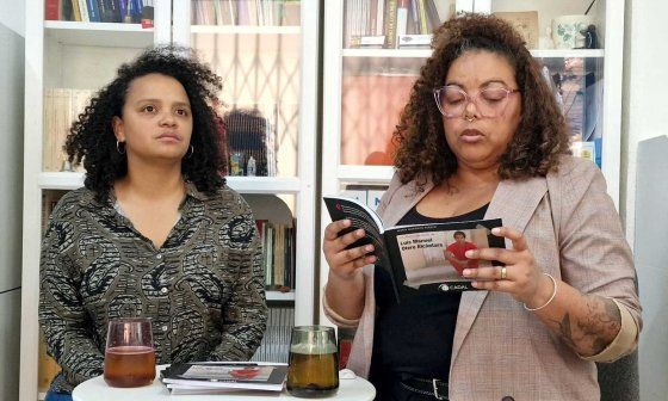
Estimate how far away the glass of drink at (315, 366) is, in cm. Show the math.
Edges: (312, 325), (312, 398)
Physical size ≈ 9.5 cm
Size in the image = 398 − 325 = 73 px
Focal length ≈ 1460 px
Depth = focal length × physical size / size in the image = 1460 × 9.5 / 73 = 190.0 cm
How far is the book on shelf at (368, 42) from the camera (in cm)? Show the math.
Edges: (350, 41), (385, 41)
Physical size ≈ 7.3 cm
Size in the image = 385 − 350 = 35 px
Depth = focal length × physical size / size in the image = 1460 × 7.3 / 35 = 304.5 cm
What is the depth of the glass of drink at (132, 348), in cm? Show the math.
Edges: (129, 317), (129, 387)
Physical size ≈ 9.4 cm
Size in the image = 387 − 317 = 70 px
Depth = focal length × physical size / size in the image = 1460 × 9.4 / 70 = 196.1 cm
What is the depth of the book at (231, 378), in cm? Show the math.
Edges: (159, 374), (286, 377)
Physical size ≈ 16.8 cm
Size in the image = √((286 − 159)² + (377 − 374)²) = 127 px
Depth = focal length × physical size / size in the image = 1460 × 16.8 / 127 = 193.1 cm
